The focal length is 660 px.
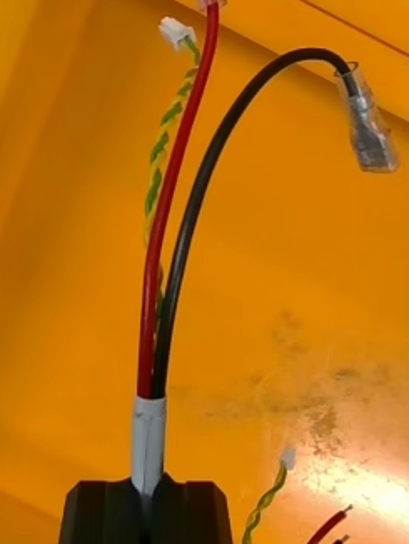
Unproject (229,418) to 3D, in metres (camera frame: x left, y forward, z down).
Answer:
(-0.011, 0.314, 0.065)

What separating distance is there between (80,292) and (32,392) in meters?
0.062

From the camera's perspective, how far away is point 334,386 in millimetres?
301

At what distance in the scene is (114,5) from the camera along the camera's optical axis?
0.760ft

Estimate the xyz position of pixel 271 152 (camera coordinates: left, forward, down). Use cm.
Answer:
(-2.6, 25.4, -4.6)

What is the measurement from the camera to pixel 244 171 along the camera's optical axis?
0.258 meters

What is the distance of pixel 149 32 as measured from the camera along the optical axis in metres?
0.236

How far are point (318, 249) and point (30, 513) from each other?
0.674 feet

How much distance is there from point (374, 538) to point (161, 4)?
0.267m

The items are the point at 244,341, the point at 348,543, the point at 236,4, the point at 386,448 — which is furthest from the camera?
the point at 348,543

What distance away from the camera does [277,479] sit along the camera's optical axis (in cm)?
32.6

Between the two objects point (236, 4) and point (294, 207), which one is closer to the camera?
point (236, 4)

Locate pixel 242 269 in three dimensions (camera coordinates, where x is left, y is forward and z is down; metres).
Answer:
(-0.016, 0.278, -0.002)

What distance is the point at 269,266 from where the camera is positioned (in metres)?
0.276

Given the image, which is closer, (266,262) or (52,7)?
(52,7)

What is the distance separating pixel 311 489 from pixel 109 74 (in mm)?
214

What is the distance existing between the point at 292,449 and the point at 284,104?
0.530 ft

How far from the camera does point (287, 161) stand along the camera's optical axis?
0.254 metres

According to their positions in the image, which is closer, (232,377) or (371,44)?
(371,44)

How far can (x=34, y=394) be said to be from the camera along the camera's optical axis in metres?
0.318

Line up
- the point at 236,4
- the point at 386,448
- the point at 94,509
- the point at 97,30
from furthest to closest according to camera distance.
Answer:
1. the point at 386,448
2. the point at 97,30
3. the point at 236,4
4. the point at 94,509

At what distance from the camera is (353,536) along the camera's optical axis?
0.341 metres

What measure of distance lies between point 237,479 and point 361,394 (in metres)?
0.075
